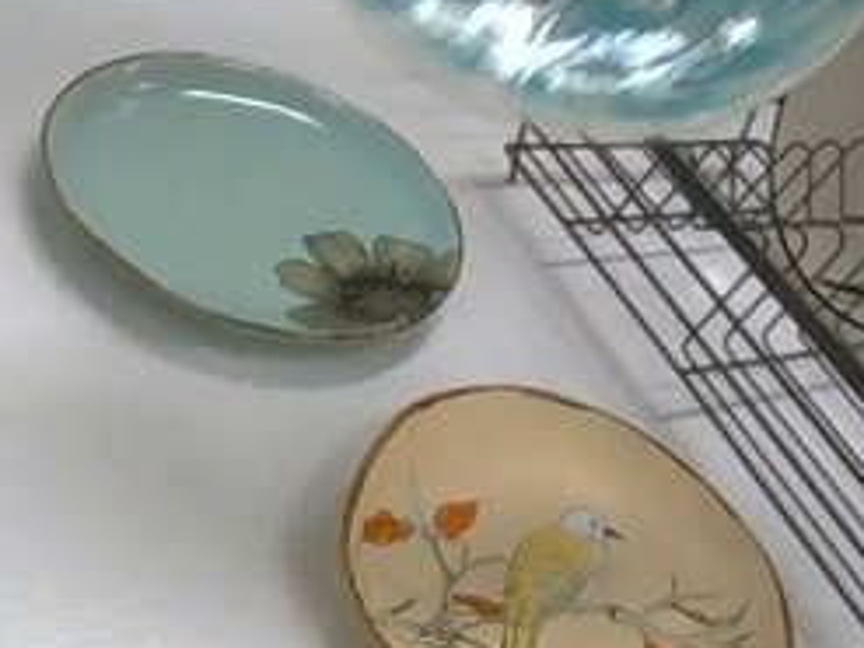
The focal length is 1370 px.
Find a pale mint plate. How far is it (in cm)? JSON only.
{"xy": [264, 201], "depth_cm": 64.5}
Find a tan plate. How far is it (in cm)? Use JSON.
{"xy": [529, 534], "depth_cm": 57.2}
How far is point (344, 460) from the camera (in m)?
0.568
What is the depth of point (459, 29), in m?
0.422
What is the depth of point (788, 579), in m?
0.629
